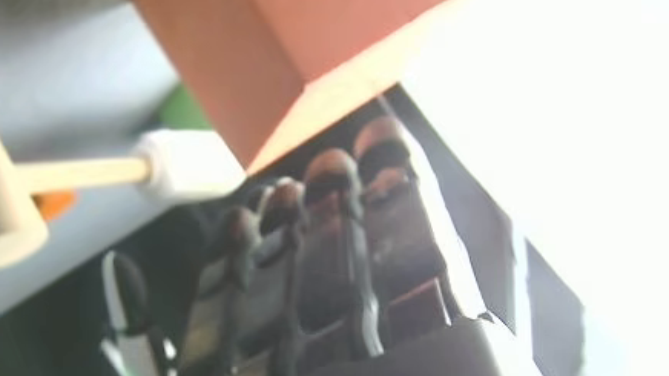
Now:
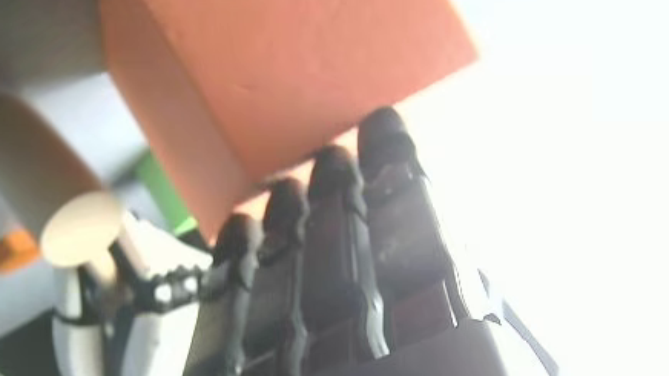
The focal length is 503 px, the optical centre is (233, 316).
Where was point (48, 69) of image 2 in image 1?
out of view
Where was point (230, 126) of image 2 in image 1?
[280, 30]
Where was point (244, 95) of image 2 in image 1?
out of view
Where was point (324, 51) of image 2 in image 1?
out of view
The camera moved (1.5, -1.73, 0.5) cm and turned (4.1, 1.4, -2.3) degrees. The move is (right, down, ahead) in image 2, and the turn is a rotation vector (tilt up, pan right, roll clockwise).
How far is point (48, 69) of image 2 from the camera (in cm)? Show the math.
Match in image 1: out of view, so can't triangulate
Depth by eye ≈ 23.1 cm
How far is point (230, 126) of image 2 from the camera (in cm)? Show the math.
Match in image 1: (280, 30)
Lens distortion: small
Corrected for the turn = (280, 30) rotated by (-4.1, -1.4, 2.3) degrees = (276, 78)
Parallax in y = 78 − 126 = -48 px
Pixels from centre = 78 − 316 = -238 px
Depth = (focal length × move down − pixels from centre × move ahead) ÷ parallax = (503 × (-1.73) − (-238) × 0.5) ÷ (-48) = (-870.19 − (-119)) ÷ (-48) = -751.19 ÷ (-48) = 15.6 cm
